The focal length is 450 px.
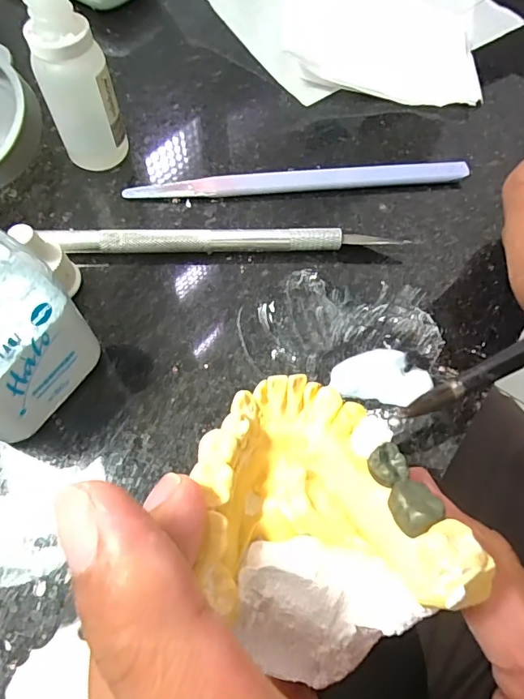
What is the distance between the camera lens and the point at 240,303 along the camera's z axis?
0.162 metres

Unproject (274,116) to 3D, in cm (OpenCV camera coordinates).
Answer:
(0.6, -10.5, 20.4)

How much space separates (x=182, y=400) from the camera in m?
0.145

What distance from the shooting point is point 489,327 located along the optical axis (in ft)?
0.524

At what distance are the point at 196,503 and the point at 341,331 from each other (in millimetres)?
90

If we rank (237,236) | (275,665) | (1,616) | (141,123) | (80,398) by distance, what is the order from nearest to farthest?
(275,665)
(1,616)
(80,398)
(237,236)
(141,123)

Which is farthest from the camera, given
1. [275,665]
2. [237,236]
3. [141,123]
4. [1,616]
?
[141,123]

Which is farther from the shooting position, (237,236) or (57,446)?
(237,236)

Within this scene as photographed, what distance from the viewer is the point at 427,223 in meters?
0.181

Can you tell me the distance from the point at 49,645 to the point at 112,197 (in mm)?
152

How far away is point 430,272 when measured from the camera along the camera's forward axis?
0.558 feet

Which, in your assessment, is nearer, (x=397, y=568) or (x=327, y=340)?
(x=397, y=568)

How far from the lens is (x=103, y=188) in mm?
183

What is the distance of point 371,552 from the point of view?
0.103 meters

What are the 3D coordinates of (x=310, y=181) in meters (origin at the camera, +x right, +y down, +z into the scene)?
(0.020, -0.068, 0.184)

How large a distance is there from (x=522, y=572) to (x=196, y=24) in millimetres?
268

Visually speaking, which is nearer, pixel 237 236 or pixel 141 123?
pixel 237 236

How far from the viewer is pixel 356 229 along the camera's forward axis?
178mm

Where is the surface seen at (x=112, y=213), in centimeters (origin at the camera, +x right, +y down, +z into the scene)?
(-5.9, -5.3, 17.7)

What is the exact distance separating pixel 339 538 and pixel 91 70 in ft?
0.542

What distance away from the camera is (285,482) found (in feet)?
0.365

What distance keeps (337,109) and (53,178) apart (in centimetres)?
13.1

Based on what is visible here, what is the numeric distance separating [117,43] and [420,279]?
0.192 m
